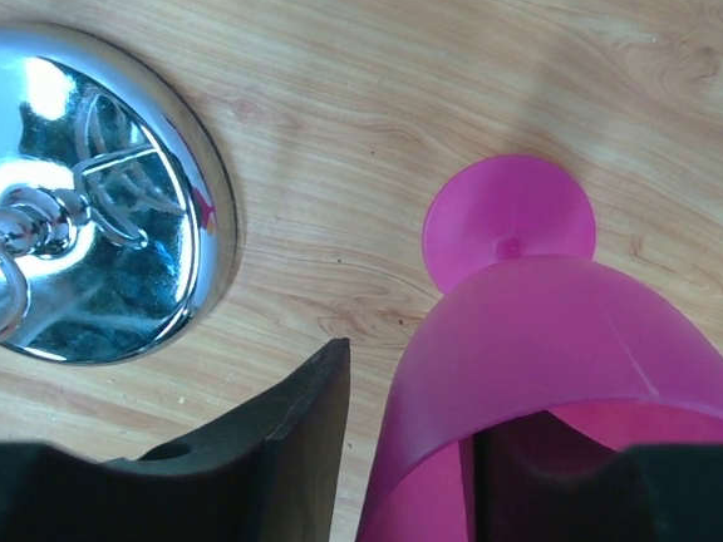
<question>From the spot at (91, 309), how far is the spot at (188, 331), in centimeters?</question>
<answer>4.3 centimeters</answer>
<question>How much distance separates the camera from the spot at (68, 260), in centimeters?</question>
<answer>23.9 centimeters</answer>
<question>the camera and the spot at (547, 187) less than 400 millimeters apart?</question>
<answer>yes</answer>
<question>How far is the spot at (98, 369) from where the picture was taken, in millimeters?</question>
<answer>288 millimeters</answer>
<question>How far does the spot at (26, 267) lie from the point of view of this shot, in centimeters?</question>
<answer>24.1 centimeters</answer>
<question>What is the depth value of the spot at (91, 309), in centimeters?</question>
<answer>24.8 centimeters</answer>
